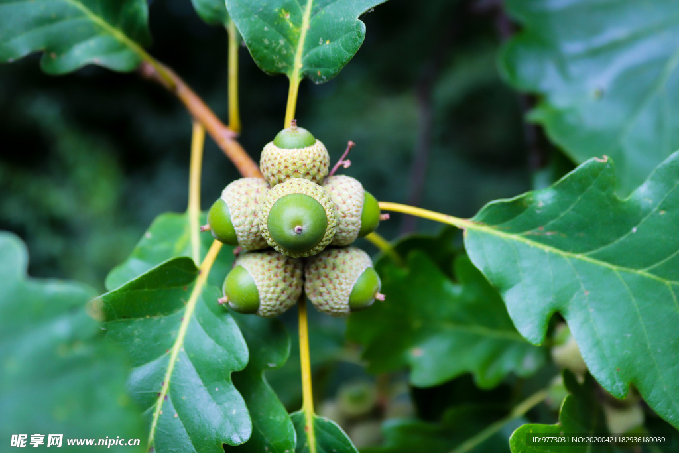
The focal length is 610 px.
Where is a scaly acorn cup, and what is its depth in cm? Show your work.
Location: (263, 283)
Opposite edges: (219, 300), (302, 275)
Size in the image = √((302 - 219)² + (300 - 275)²) = 87 px
True size ≈ 2.1 cm
Distance = focal length × true size / size in the image = 610 × 2.1 / 87 = 14.7 cm
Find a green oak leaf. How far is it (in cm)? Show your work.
Location: (441, 327)
Opposite edges: (352, 314), (544, 354)
Size in the image = √((544 - 352)² + (354 - 314)²) = 196 px
True size ≈ 6.4 cm
Distance = focal length × true size / size in the image = 610 × 6.4 / 196 = 19.9 cm
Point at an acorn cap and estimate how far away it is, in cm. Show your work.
Location: (298, 218)
Opposite edges: (276, 186), (319, 251)
Size in the image = √((319 - 276)² + (251 - 186)²) = 78 px
True size ≈ 1.7 cm
Distance = focal length × true size / size in the image = 610 × 1.7 / 78 = 13.3 cm
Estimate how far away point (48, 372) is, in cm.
10.6
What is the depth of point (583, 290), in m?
0.150
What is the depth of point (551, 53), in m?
0.237
